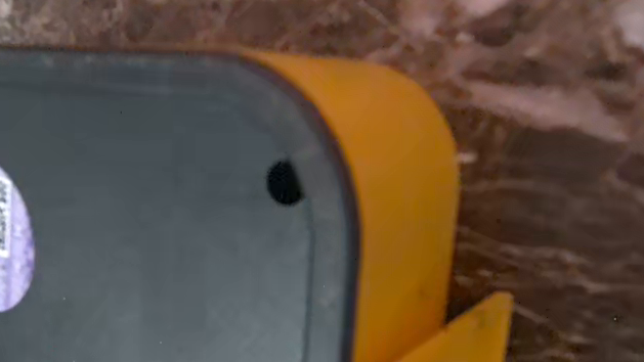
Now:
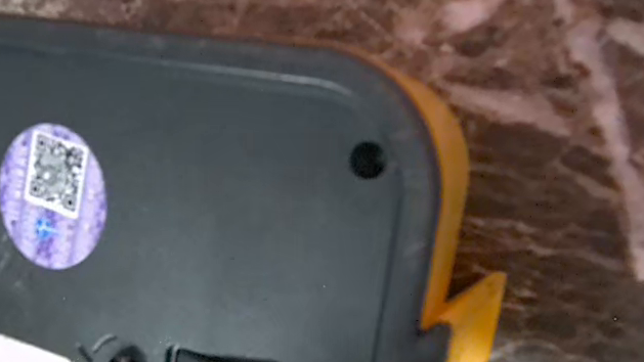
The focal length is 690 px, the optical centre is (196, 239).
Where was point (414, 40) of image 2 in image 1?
[424, 30]
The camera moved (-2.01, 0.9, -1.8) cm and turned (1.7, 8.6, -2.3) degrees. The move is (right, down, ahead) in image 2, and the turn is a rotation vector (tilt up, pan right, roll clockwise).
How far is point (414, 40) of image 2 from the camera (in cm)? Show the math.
In image 1: (424, 30)
Lens distortion: small, but non-square pixels can throw off triangulation
Depth by eye ~ 12.3 cm
